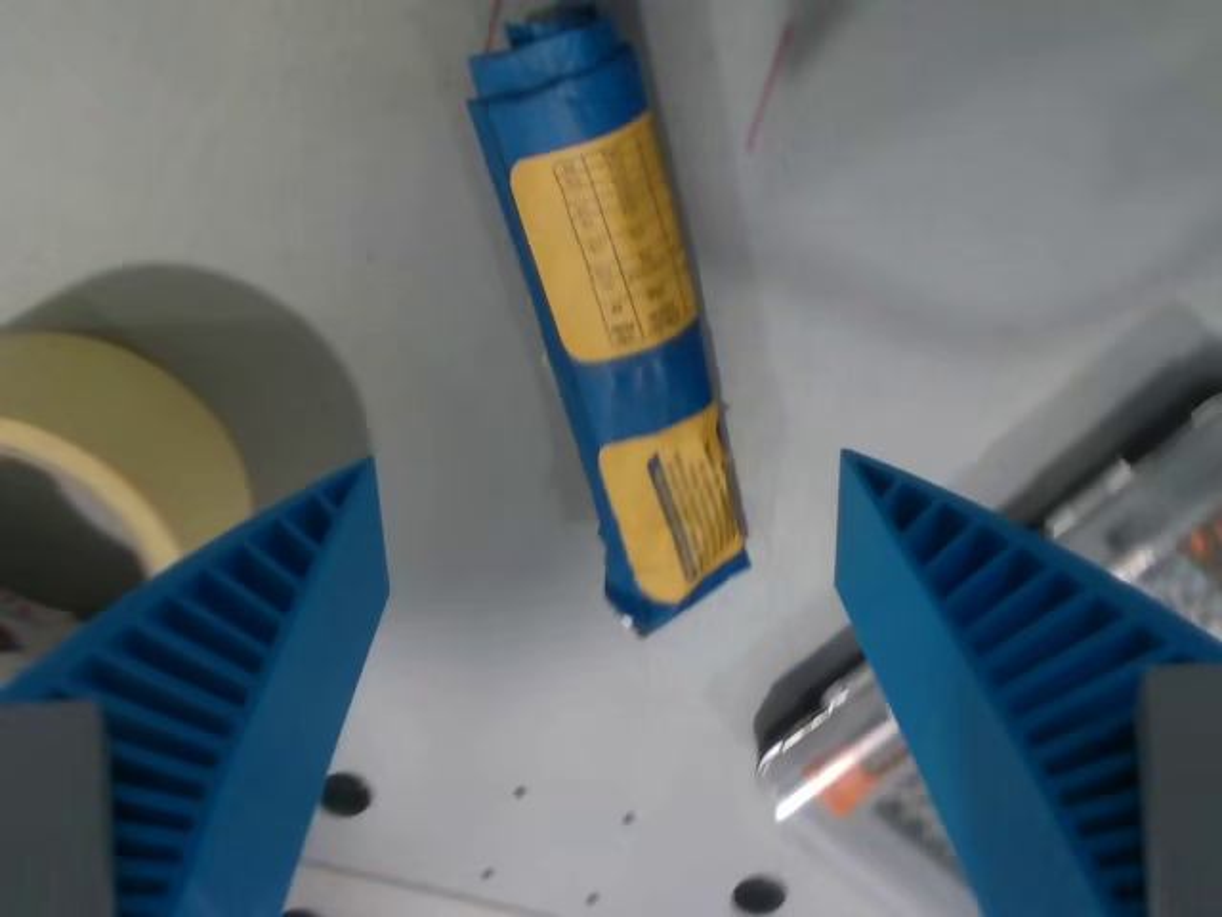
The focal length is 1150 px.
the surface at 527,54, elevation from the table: 2.6 centimetres.
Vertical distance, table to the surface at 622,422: 2.9 centimetres.
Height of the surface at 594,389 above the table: 2.7 centimetres.
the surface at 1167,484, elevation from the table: 1.6 centimetres.
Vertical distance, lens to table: 28.1 centimetres.
